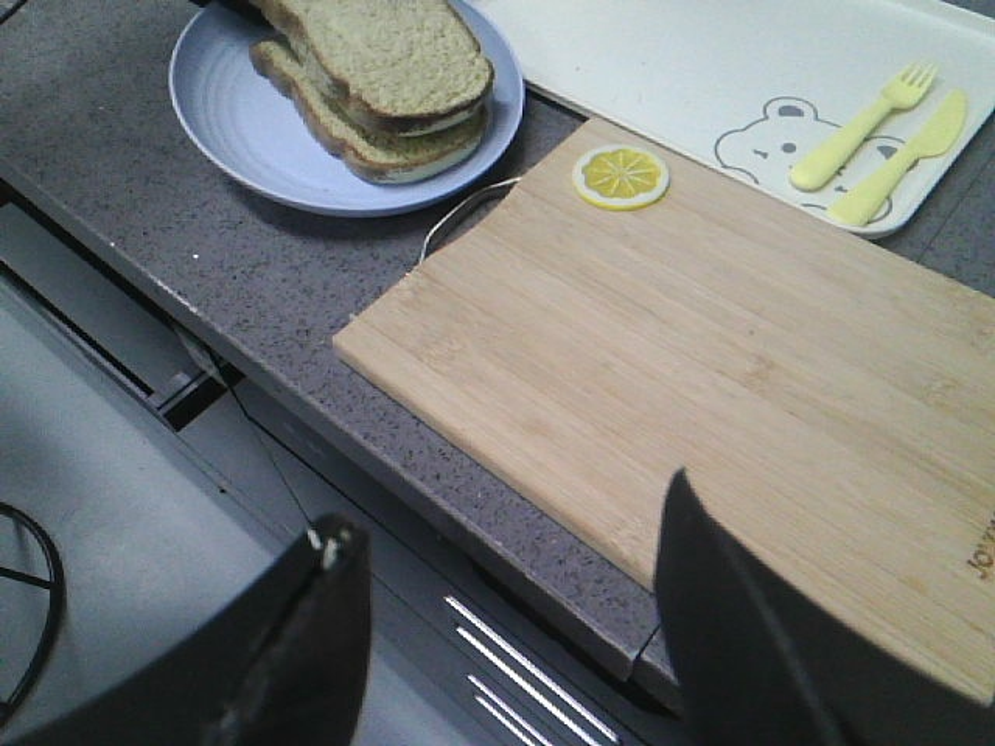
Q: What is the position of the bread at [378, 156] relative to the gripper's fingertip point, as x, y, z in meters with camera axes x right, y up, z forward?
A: -0.074, 0.155, 0.360
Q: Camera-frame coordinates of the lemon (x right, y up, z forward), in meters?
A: 0.077, 0.108, 0.467
